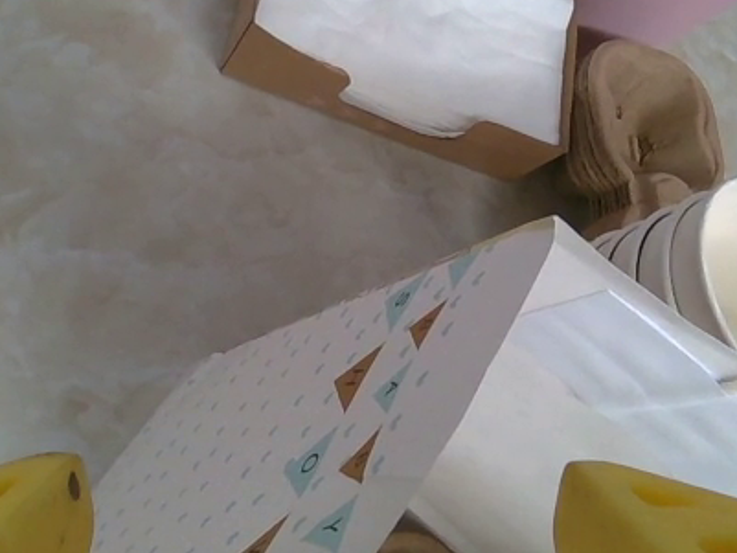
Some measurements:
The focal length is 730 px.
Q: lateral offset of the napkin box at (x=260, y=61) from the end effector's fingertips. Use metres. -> 0.035 m left
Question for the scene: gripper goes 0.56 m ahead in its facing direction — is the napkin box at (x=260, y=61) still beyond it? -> no
